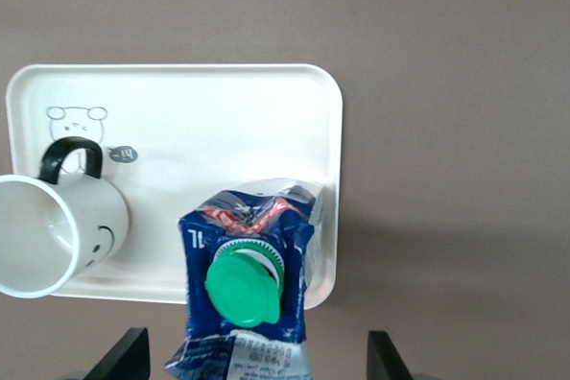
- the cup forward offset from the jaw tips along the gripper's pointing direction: 18.3 cm
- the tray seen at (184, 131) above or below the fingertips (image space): Above
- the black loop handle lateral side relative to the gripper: Left
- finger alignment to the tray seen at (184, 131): 8.1 cm left and 10.5 cm up
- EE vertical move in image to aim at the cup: Up
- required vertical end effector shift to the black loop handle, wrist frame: 8.9 cm up
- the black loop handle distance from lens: 28.1 cm
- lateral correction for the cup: 20.4 cm left
